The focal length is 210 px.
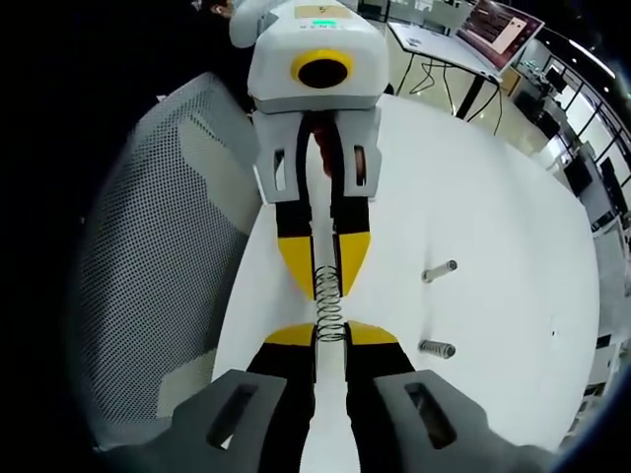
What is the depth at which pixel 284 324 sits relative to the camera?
20.9 centimetres

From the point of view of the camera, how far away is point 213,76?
0.158 metres

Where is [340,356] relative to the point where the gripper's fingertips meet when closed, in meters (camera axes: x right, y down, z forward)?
(0.014, 0.069, 0.071)

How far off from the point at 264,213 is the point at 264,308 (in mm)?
119

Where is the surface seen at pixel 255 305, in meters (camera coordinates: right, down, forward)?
(-0.076, 0.080, 0.216)

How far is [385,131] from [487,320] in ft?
1.149

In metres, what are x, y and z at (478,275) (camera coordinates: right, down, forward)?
(0.219, 0.059, 0.234)

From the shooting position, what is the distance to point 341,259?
134 mm

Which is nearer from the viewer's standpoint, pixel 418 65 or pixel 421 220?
pixel 421 220

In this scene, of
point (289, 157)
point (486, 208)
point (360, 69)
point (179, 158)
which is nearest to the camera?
point (360, 69)

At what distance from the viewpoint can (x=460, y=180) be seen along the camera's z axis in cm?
29.8

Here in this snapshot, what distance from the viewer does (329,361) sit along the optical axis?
194 mm

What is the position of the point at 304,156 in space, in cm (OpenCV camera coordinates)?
(-1.3, -5.0, 12.8)

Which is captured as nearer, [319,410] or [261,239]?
[319,410]

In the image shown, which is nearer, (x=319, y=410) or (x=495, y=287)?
(x=319, y=410)

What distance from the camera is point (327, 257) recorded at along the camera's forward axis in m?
0.241

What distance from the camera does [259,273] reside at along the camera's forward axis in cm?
23.1

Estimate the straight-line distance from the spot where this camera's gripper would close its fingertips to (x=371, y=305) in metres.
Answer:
0.108

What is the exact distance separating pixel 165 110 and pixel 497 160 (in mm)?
592

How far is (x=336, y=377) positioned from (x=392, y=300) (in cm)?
10.9

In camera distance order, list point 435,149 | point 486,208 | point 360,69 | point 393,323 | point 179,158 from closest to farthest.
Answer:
1. point 360,69
2. point 179,158
3. point 393,323
4. point 486,208
5. point 435,149

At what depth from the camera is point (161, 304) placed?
0.531 feet

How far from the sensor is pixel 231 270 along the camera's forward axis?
0.262 meters

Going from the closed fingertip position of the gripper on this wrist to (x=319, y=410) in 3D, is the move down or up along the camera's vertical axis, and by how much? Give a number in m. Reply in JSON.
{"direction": "down", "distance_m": 0.132}

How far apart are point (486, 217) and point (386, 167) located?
0.192 meters

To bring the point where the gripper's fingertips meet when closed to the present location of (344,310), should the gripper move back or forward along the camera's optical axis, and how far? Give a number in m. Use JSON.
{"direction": "forward", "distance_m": 0.092}

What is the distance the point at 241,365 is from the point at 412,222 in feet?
0.907
